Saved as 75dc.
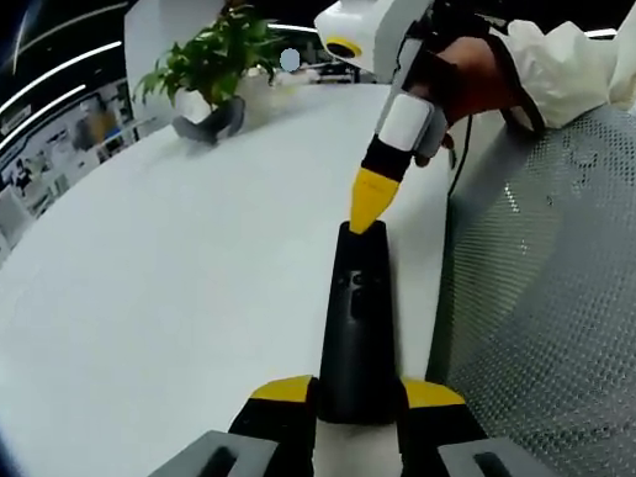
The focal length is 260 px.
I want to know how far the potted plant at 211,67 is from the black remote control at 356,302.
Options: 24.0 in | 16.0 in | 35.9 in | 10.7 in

24.0 in

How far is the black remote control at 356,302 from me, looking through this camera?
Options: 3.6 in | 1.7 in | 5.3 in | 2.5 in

5.3 in

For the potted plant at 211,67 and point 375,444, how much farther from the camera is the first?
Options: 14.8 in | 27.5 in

14.8 in

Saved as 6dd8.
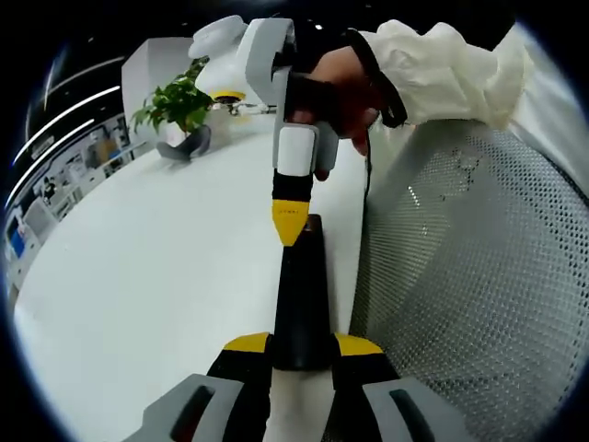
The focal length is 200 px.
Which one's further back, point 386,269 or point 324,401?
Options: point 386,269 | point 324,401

point 386,269

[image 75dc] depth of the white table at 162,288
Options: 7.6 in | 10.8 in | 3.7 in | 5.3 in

7.6 in

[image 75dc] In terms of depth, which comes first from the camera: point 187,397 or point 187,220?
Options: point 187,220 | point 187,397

point 187,397

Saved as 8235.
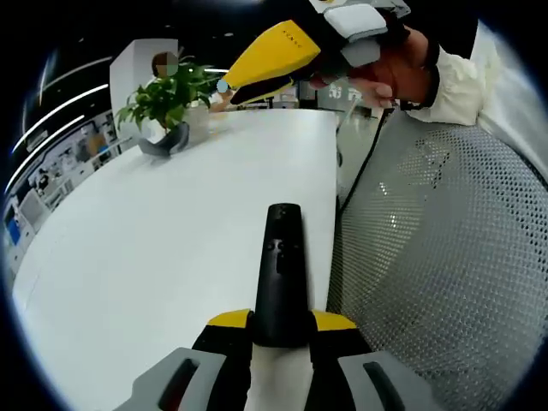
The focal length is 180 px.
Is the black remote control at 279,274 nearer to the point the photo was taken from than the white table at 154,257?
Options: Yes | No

Yes

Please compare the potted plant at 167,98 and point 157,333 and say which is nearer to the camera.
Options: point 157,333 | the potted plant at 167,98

point 157,333

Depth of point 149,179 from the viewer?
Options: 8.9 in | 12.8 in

12.8 in

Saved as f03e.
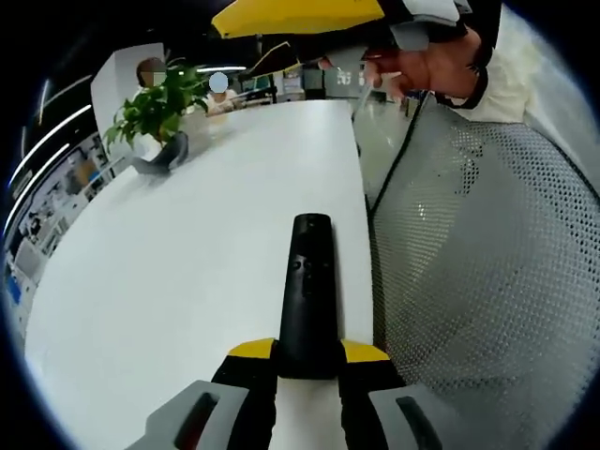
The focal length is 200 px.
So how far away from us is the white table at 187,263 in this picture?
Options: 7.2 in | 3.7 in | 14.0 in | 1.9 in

7.2 in

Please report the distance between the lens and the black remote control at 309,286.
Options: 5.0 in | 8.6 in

5.0 in

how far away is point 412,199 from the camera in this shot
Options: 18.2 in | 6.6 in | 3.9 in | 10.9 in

6.6 in

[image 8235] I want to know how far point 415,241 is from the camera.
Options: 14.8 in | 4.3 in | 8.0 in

4.3 in

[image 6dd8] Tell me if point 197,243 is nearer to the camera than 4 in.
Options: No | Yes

No

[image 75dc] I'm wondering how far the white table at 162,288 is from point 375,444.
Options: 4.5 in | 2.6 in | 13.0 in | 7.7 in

7.7 in

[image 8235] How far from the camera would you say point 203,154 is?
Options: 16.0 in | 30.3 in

16.0 in

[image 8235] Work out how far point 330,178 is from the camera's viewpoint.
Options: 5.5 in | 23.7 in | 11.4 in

11.4 in

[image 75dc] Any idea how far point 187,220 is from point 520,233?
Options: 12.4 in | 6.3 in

12.4 in

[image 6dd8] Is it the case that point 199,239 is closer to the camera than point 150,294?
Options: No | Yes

No

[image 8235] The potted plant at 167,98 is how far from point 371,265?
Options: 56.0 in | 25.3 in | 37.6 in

25.3 in

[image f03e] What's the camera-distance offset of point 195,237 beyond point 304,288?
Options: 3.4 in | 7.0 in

3.4 in

